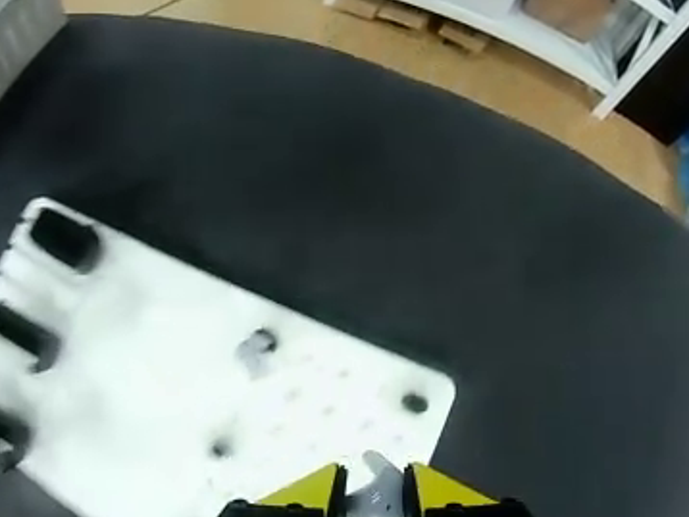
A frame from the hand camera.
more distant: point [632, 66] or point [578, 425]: Point [632, 66]
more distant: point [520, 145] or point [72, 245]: Point [520, 145]
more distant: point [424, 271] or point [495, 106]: Point [495, 106]
